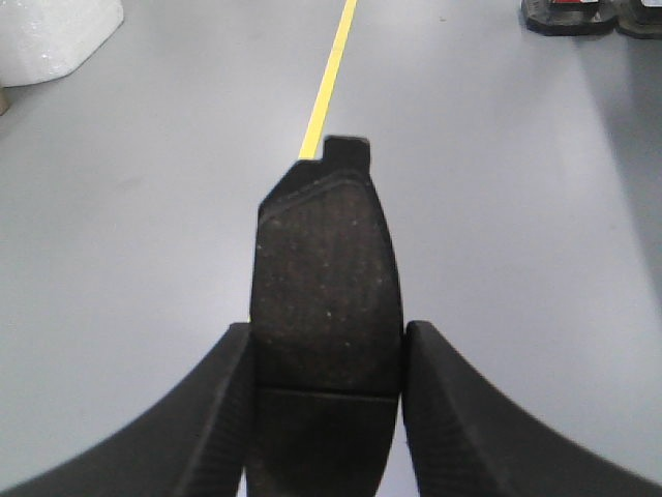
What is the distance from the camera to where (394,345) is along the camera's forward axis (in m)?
0.112

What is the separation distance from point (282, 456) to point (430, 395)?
44 millimetres

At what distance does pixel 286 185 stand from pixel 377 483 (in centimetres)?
7.3

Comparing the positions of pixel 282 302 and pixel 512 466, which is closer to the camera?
pixel 512 466

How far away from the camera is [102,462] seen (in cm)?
6.5

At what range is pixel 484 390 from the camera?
87 millimetres

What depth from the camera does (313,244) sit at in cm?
11.0

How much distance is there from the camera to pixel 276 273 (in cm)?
11.4

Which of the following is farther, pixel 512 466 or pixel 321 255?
pixel 321 255

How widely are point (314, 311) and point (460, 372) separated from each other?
0.034 meters

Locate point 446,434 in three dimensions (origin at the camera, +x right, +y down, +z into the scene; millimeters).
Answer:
(19, 33, 85)

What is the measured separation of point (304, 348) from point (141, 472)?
0.052m

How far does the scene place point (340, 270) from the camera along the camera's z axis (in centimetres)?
11.5

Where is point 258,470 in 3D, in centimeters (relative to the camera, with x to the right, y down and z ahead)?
(-1.6, 5.3, 11.4)

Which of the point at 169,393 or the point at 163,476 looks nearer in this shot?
the point at 163,476

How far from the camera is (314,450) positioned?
0.386 ft

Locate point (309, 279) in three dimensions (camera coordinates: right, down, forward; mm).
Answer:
(-5, 10, 114)

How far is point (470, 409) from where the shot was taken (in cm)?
8.1

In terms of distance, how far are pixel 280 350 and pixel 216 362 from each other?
0.019m

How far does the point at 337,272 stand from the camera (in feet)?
0.377
